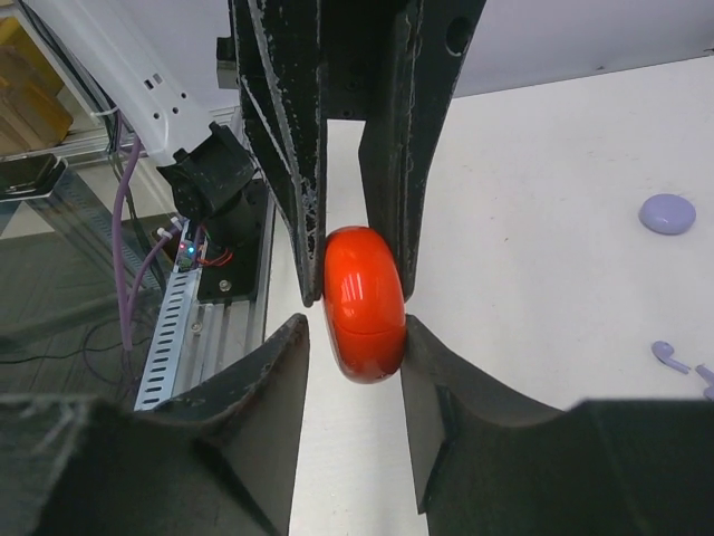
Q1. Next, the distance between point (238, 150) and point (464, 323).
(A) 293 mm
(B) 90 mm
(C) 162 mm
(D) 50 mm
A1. A

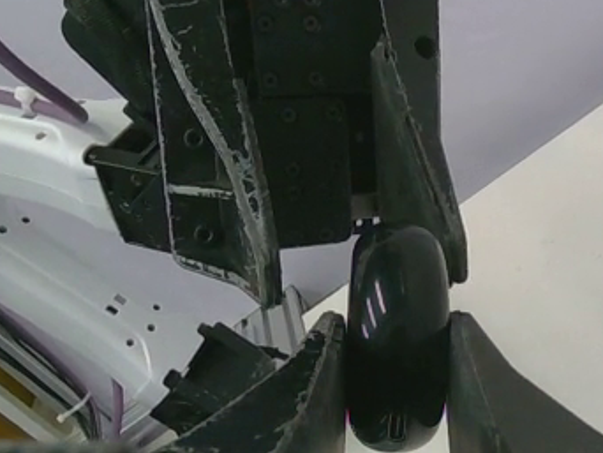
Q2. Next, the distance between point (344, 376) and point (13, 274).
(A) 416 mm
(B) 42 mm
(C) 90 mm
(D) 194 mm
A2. A

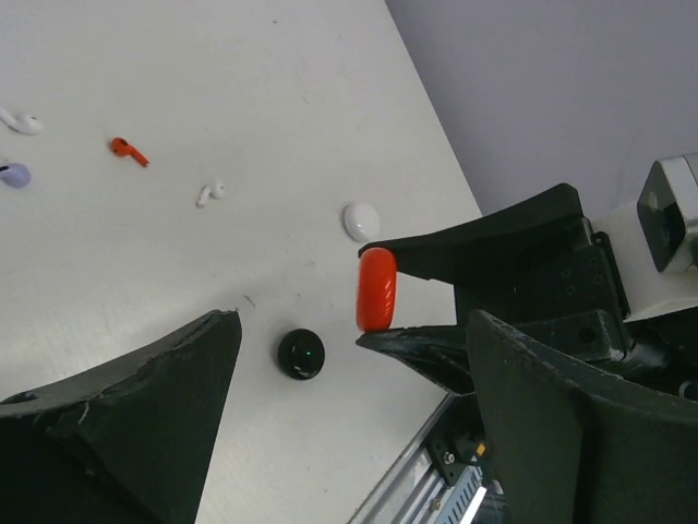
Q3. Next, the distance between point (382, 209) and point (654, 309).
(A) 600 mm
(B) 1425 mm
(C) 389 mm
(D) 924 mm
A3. C

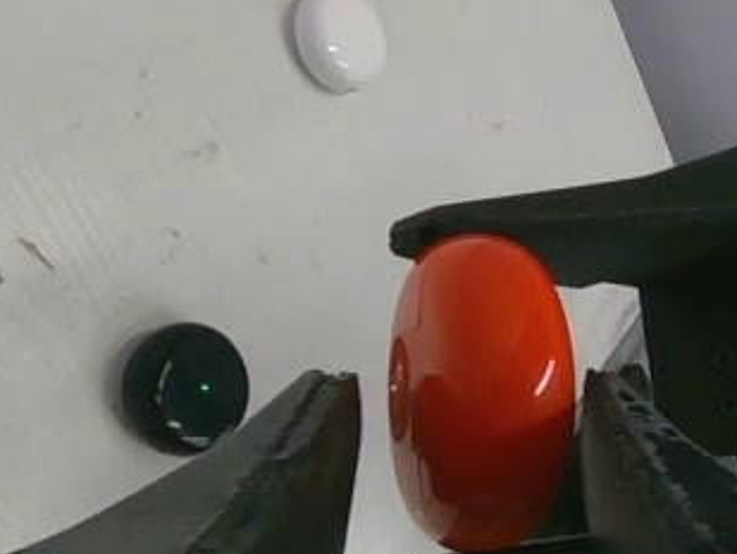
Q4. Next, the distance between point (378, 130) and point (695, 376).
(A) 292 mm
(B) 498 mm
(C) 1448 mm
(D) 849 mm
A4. A

